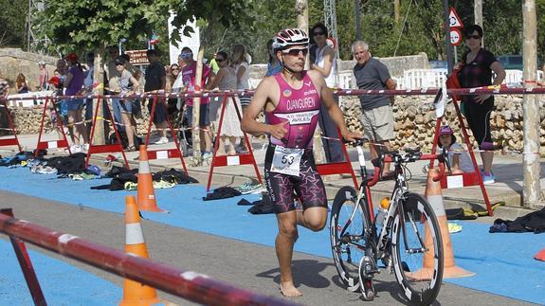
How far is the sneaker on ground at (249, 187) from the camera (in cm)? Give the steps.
Endpoints: (238, 188), (263, 187)
Real size ≈ 33.5 cm
Size in pixels = √((263 - 238)² + (188 - 187)²) = 25 px
Focal length ≈ 1130 px
Distance = focal length · real size / size in pixels = 1130 · 33.5 / 25 = 1514.2 cm
